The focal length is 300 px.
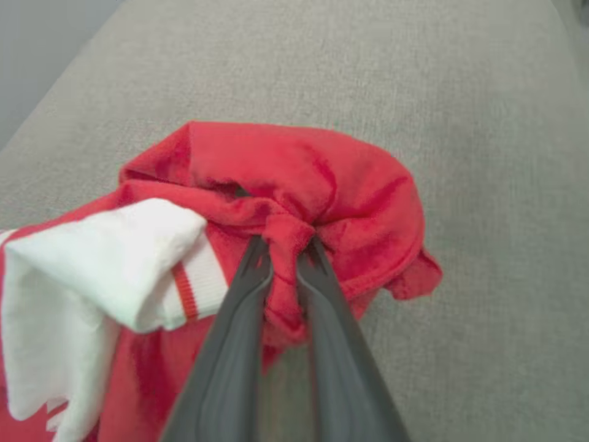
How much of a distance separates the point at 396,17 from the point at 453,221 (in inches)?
8.65

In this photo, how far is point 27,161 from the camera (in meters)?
0.234

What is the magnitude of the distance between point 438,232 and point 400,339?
6.7 centimetres

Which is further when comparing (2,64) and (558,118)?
(2,64)

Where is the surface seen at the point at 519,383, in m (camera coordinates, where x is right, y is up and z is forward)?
(0.106, -0.077, 0.146)

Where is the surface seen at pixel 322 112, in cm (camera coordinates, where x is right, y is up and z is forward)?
(2.1, 8.3, 22.6)

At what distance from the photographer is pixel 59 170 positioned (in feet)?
0.722

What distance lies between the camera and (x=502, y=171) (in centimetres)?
20.4

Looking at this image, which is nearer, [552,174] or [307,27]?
[552,174]

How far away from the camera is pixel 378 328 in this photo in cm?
15.4

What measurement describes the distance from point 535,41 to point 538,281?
0.213 meters

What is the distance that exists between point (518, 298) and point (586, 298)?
0.040 metres

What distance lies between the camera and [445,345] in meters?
0.152

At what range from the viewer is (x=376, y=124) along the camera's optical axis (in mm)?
220

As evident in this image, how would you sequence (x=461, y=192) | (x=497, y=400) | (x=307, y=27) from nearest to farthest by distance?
1. (x=497, y=400)
2. (x=461, y=192)
3. (x=307, y=27)

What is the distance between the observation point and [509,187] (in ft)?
0.650

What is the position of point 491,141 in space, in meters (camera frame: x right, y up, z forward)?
(0.138, 0.056, 0.215)

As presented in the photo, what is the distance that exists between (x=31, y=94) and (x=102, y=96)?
265mm

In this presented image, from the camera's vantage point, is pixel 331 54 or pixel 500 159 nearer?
pixel 500 159

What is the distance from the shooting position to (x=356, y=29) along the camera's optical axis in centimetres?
28.5

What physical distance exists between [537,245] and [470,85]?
137 millimetres

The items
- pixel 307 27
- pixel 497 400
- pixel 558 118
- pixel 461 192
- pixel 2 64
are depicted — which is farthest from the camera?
pixel 2 64

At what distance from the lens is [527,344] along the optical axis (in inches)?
6.09
